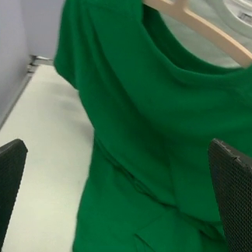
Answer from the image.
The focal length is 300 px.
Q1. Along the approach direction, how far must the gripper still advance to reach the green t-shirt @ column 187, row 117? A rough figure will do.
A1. 18 cm

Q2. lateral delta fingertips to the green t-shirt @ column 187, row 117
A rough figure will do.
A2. Right: 9 cm

